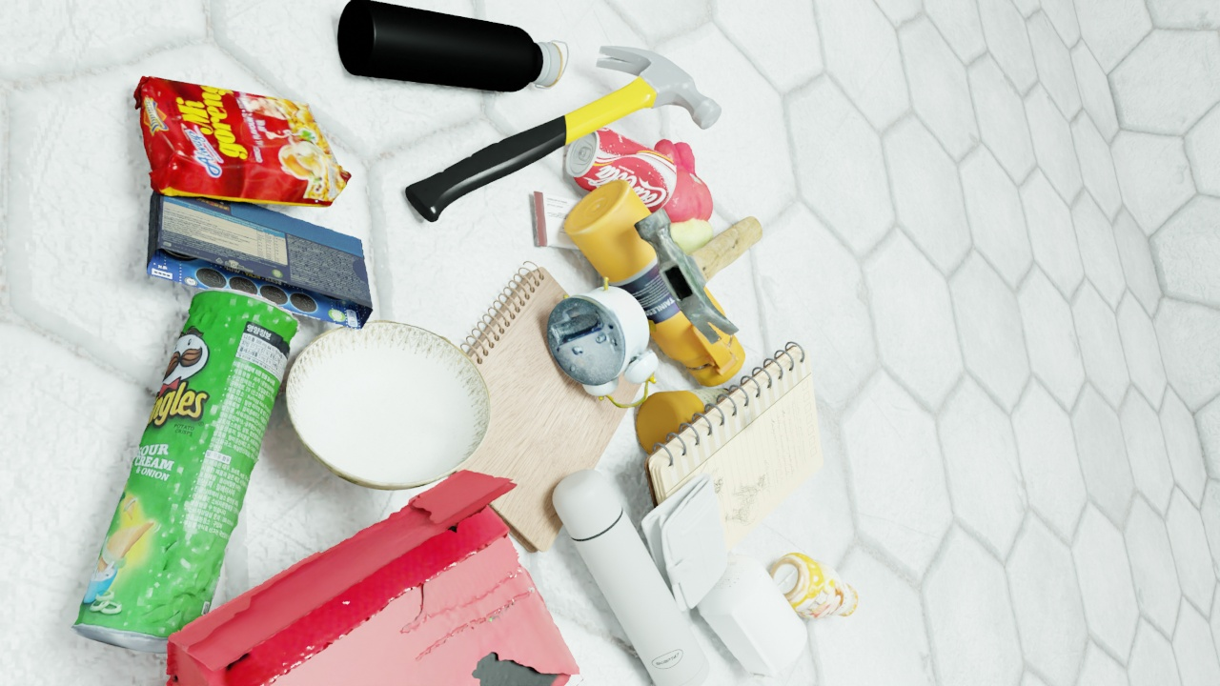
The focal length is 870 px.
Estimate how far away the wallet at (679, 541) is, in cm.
79.8
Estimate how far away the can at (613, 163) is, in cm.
89.0
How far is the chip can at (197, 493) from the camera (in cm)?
55.4
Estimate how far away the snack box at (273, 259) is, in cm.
62.2
